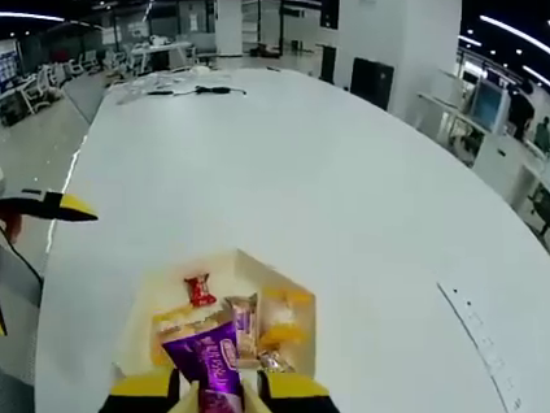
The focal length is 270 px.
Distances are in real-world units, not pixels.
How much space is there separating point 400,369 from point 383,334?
51 mm

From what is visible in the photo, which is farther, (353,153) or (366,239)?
(353,153)

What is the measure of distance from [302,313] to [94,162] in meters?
0.582

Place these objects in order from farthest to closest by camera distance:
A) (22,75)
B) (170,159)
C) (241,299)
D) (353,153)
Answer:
(22,75), (353,153), (170,159), (241,299)

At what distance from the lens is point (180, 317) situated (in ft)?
0.896

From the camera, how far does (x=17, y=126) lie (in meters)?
3.384

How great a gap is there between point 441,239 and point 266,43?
6836 mm

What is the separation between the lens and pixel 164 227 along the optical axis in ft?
1.296

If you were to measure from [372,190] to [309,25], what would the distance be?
626.2cm

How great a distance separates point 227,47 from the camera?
5524 millimetres

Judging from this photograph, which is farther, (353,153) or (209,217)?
(353,153)

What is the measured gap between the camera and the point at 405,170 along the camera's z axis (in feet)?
2.167

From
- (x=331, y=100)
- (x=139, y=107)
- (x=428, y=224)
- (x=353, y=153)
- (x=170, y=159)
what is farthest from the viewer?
(x=331, y=100)

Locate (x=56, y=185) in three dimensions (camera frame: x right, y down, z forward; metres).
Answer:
(-1.936, -0.283, 1.892)

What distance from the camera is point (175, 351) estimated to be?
11.8 centimetres

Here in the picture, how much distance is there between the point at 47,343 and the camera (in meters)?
0.210

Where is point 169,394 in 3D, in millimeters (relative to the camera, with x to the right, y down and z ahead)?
(-34, 63, 71)

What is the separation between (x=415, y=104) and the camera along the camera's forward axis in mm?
2503

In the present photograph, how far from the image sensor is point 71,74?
181.95 inches

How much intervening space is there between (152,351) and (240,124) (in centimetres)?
66.0

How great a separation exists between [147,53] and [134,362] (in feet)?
18.766

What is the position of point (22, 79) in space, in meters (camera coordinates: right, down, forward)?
(-4.814, -2.973, 3.331)
